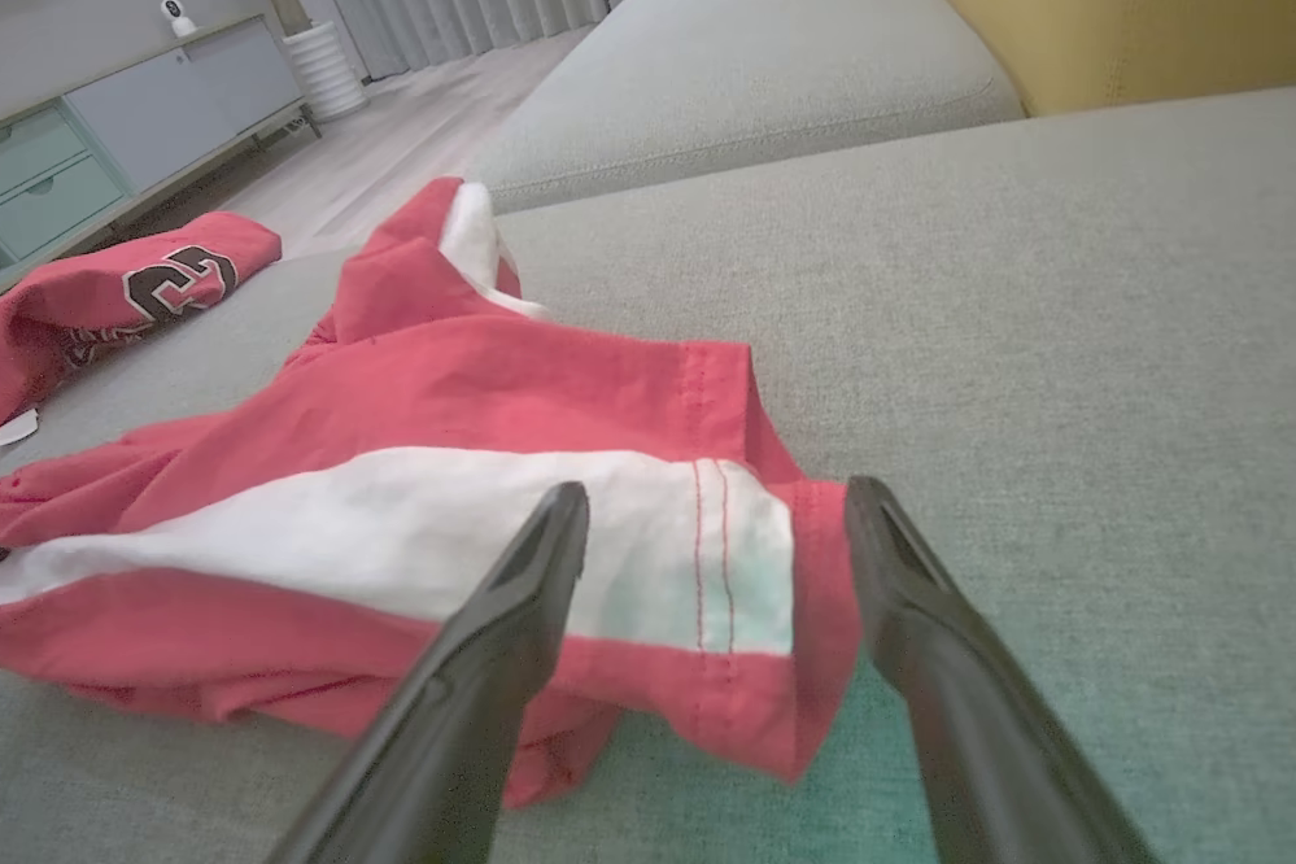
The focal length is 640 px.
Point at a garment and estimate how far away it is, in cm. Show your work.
Position in the image: (87, 304)
Endpoints: (42, 266), (97, 356)
Size in the image = sqrt((97 - 42)^2 + (356 - 266)^2) = 105 px
Real size ≈ 6.7 cm
Depth = focal length * real size / size in the image = 640 * 6.7 / 105 = 40.8 cm
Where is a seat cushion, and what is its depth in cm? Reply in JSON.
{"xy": [785, 51], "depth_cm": 61.8}
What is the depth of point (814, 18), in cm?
69.3
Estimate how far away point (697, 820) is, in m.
0.14
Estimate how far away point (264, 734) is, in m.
0.18
